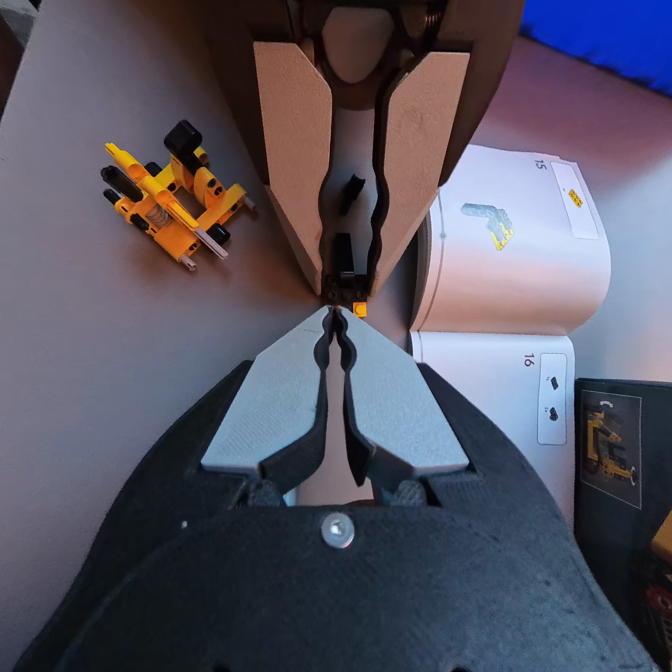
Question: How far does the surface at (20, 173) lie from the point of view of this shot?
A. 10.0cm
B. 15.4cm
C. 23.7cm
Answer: B.

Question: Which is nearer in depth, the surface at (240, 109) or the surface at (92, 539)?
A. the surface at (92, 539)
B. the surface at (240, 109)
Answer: B.

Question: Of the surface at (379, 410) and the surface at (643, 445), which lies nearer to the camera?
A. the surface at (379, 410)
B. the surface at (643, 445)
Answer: A.

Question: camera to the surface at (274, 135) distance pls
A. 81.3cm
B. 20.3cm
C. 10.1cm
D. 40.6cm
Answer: C.

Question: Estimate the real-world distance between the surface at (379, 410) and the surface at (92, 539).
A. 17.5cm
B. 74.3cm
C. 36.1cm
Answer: A.

